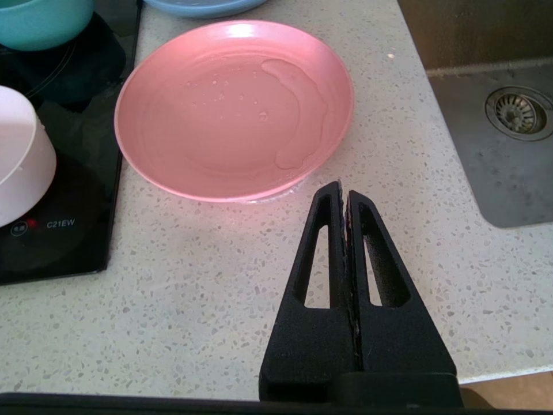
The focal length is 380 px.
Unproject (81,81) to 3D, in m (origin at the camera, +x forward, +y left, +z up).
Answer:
(0.394, 0.197, 0.128)

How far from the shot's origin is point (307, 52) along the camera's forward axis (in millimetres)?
364

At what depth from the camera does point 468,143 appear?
56.1 centimetres

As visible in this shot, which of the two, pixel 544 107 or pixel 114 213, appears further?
pixel 544 107

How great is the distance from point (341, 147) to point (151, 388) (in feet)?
0.76

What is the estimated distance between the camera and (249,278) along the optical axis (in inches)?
10.98

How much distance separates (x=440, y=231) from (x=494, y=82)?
1.561 feet

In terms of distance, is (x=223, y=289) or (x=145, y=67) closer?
(x=223, y=289)

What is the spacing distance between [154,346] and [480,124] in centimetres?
56.4

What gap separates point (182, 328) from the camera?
0.27 meters

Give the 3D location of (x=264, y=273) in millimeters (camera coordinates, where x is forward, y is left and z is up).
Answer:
(279, 9, -49)

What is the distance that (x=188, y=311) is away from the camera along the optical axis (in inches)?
10.69

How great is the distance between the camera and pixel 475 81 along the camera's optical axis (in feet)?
2.02

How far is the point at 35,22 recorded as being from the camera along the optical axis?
386mm

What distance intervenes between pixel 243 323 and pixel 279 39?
0.28 meters

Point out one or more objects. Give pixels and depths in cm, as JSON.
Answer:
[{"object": "salmon-pink plate", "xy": [233, 110], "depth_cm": 36.0}]

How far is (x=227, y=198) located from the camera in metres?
0.27
